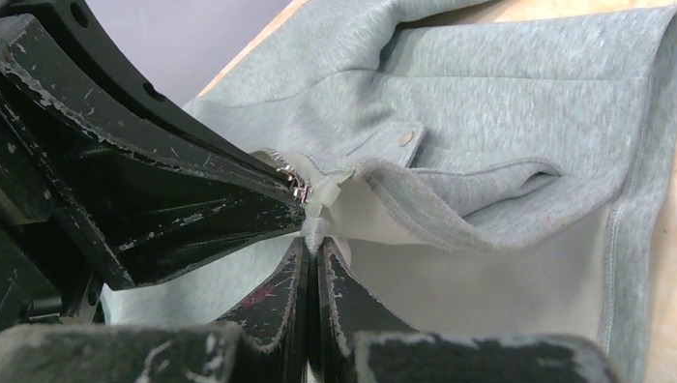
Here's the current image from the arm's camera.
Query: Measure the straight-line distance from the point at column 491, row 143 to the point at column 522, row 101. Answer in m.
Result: 0.040
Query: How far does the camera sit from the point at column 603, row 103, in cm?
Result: 27.1
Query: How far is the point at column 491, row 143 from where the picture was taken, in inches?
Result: 12.4
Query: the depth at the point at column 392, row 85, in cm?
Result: 39.6
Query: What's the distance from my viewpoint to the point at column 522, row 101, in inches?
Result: 12.4
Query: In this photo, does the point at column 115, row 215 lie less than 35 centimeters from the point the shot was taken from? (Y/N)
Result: Y
